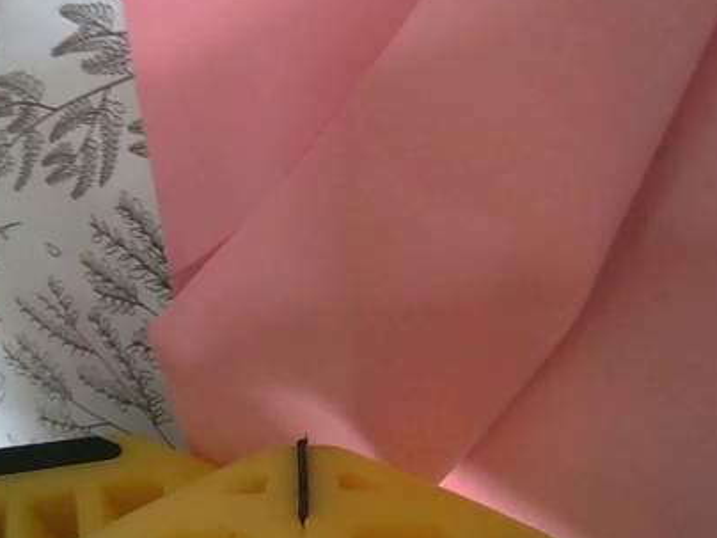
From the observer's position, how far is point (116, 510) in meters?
0.112

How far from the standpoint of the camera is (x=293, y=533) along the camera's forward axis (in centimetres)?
6.9

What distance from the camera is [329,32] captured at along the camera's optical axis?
8.1 centimetres

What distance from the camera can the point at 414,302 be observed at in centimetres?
8.9

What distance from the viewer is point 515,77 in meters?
0.071

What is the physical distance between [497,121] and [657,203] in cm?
1.8

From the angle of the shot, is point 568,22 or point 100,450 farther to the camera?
point 100,450

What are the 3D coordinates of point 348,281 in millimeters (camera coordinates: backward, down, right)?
(-92, 2, -1)

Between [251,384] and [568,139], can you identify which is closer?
[568,139]

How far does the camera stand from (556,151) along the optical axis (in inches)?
2.84

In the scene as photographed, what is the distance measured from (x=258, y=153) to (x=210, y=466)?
56mm

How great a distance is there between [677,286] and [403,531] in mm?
37

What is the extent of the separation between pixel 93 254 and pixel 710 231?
0.101 meters

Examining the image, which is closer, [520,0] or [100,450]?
[520,0]

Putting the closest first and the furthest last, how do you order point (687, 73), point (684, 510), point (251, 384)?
1. point (687, 73)
2. point (684, 510)
3. point (251, 384)

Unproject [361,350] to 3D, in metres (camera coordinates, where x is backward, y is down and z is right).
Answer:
(-0.095, 0.011, 0.000)

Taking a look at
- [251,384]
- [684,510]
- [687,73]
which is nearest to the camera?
[687,73]

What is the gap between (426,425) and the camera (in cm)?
9.6

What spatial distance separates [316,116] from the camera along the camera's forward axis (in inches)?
3.43

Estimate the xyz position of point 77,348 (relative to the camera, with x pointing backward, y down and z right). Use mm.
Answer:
(-143, 17, -59)

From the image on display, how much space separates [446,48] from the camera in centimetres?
7.3

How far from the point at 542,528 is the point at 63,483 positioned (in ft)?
0.237
